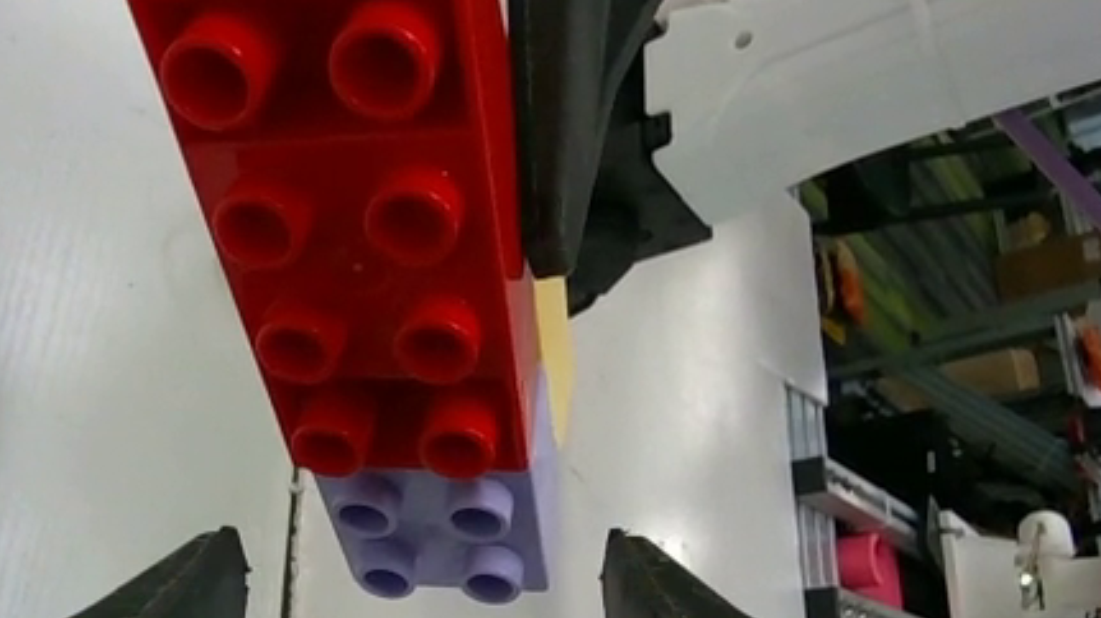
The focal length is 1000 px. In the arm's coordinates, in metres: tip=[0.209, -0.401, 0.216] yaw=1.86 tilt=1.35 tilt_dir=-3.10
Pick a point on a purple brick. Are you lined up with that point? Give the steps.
Purple brick: pixel (412, 527)
Going straight down, the gripper lands at: (419, 557)
Gap right in the image ≈ -0.013 m
Gap up in the image ≈ 0.000 m
Image right, in the arm's axes = (cos(yaw), sin(yaw)) = (cos(1.86), sin(1.86)) = (-0.285, 0.958)
Image up, in the arm's axes = (-sin(yaw), cos(yaw)) = (-0.958, -0.285)
Move = gap right * image right + gap up * image up = -0.013 * (-0.285, 0.958) + 0.000 * (-0.958, -0.285) = (0.004, -0.012) m
New position = tip + move = (0.209, -0.401) + (0.004, -0.012) = (0.213, -0.413) m
Distance to move = sqrt(0.004^2 + (-0.012)^2) = 0.013 m
Lined up (within 0.02 m)? 0.013 < 0.02, so yes
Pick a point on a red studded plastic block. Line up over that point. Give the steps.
Red studded plastic block: pixel (338, 88)
Going straight down, the gripper lands at: (419, 557)
Gap right in the image ≈ -0.056 m
Gap up in the image ≈ 0.024 m
Image right, in the arm's axes = (cos(yaw), sin(yaw)) = (cos(1.86), sin(1.86)) = (-0.285, 0.958)
Image up, in the arm's axes = (-sin(yaw), cos(yaw)) = (-0.958, -0.285)
Move = gap right * image right + gap up * image up = -0.056 * (-0.285, 0.958) + 0.024 * (-0.958, -0.285) = (-0.007, -0.060) m
New position = tip + move = (0.209, -0.401) + (-0.007, -0.060) = (0.202, -0.461) m
Distance to move = sqrt((-0.007)^2 + (-0.060)^2) = 0.060 m
Lined up before the move (within 0.02 m)? 0.060 >= 0.02, so no
